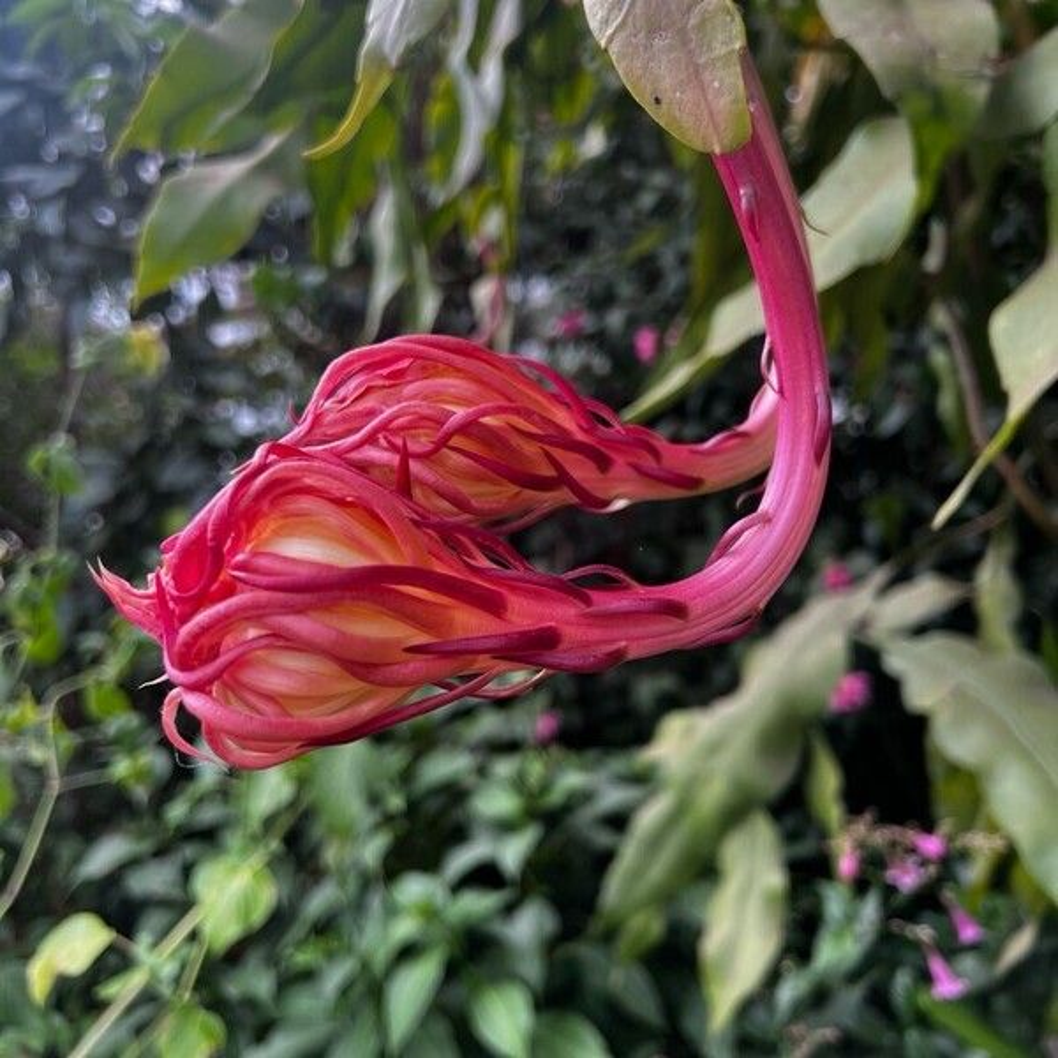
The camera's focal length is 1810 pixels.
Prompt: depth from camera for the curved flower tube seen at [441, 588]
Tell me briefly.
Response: Its depth is about 30.7 cm.

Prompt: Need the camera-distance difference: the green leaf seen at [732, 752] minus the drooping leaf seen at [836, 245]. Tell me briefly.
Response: It's 16.4 cm deeper.

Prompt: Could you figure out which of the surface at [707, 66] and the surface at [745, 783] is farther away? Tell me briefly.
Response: My answer is the surface at [745, 783].

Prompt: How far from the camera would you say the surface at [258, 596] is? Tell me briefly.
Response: 29.9 cm or so.

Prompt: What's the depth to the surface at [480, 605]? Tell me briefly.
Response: Maybe 31.0 cm.

